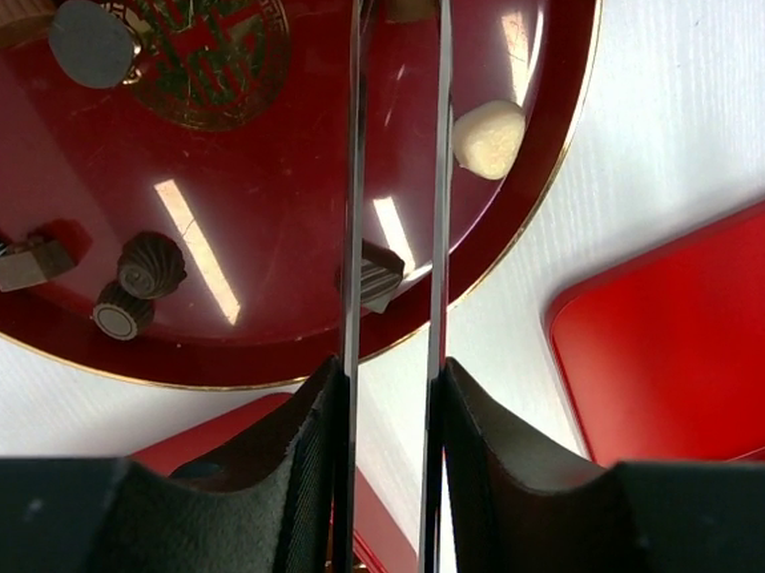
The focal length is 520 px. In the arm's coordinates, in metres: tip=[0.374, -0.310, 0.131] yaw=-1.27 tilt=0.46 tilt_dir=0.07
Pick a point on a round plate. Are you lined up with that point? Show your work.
Round plate: at (88, 168)
Spot straight below the gripper: (367, 257)
Offset right in the picture ≈ -0.117 m
Offset up in the picture ≈ 0.039 m
Picture right, in the arm's axes = (cos(yaw), sin(yaw)) = (cos(-1.27), sin(-1.27)) = (0.296, -0.955)
Picture up, in the arm's axes = (-sin(yaw), cos(yaw)) = (0.955, 0.296)
Move = offset right × picture right + offset up × picture up = -0.117 × (0.296, -0.955) + 0.039 × (0.955, 0.296) = (0.003, 0.123) m
New position = tip + move = (0.374, -0.310) + (0.003, 0.123) = (0.377, -0.187) m
Distance to move = √(0.003² + 0.123²) = 0.123 m
Lined up (within 0.02 m)? 0.123 ≥ 0.02, so no
